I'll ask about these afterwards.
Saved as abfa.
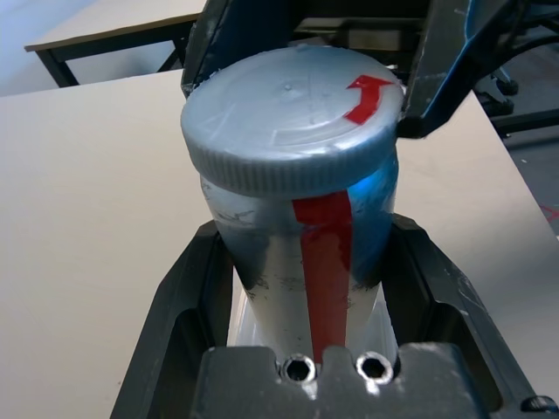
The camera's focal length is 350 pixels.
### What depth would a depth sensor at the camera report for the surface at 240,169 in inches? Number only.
3.2

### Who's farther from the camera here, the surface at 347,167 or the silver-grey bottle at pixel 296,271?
silver-grey bottle at pixel 296,271

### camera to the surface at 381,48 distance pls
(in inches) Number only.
5.2

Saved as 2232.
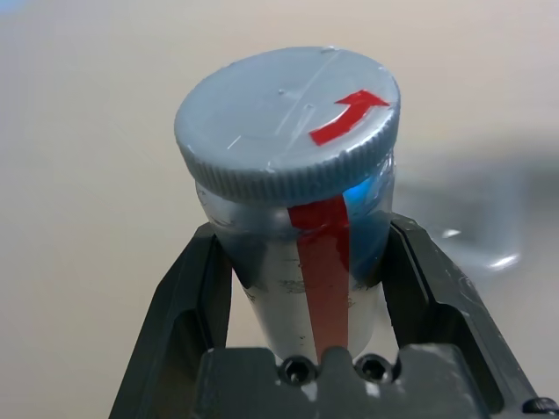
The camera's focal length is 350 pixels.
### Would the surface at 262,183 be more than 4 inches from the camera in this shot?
No.

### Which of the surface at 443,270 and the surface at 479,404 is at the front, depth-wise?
surface at 479,404

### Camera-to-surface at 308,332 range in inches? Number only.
4.4

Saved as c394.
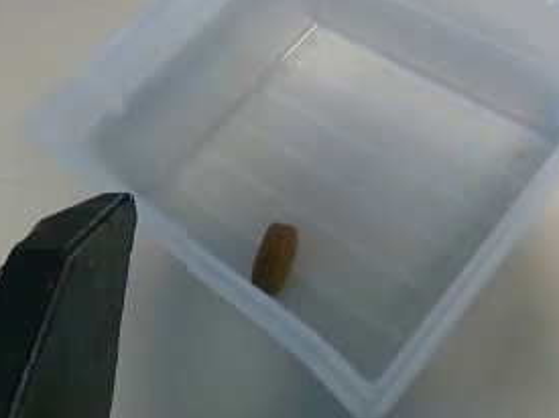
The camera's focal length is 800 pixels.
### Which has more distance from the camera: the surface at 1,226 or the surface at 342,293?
surface at 1,226

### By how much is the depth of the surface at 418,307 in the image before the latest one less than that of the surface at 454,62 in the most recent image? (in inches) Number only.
5.8

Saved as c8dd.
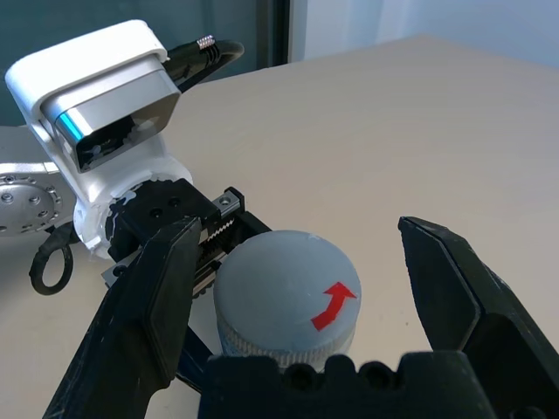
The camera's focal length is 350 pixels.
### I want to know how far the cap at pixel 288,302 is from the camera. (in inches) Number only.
4.7

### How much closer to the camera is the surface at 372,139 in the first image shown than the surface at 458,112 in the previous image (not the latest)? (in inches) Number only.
5.9

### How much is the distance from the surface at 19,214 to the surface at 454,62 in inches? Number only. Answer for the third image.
5.5

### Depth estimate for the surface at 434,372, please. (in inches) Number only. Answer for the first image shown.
2.5

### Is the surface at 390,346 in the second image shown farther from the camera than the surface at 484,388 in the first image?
Yes.

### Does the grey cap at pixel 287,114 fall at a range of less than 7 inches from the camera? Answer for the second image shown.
Yes.

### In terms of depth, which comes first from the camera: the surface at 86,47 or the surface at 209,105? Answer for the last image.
surface at 86,47

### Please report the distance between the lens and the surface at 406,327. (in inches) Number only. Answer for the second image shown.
3.6

